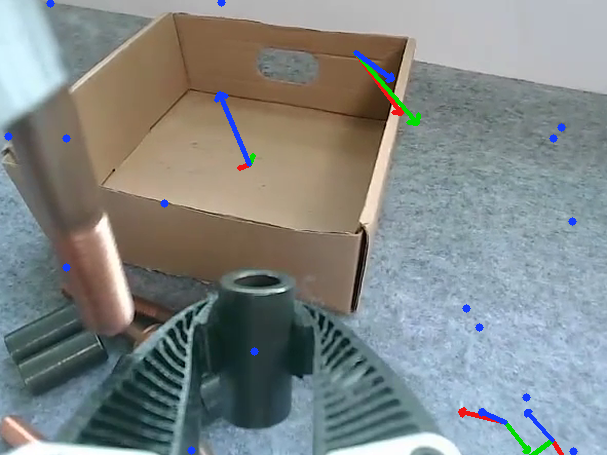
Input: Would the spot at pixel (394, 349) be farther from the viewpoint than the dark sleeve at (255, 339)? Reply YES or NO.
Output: YES.
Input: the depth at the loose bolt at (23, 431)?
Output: 20.0 centimetres.
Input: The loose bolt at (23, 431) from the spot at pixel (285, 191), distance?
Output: 19.2 centimetres.
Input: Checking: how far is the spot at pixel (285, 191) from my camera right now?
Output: 31.3 centimetres.
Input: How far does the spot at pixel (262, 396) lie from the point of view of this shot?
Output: 11.0 centimetres.
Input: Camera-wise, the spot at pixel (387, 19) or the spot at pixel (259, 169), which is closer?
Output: The spot at pixel (259, 169).
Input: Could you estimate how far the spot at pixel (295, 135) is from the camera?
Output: 34.9 centimetres.
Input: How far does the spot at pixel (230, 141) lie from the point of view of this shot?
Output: 34.9 centimetres.
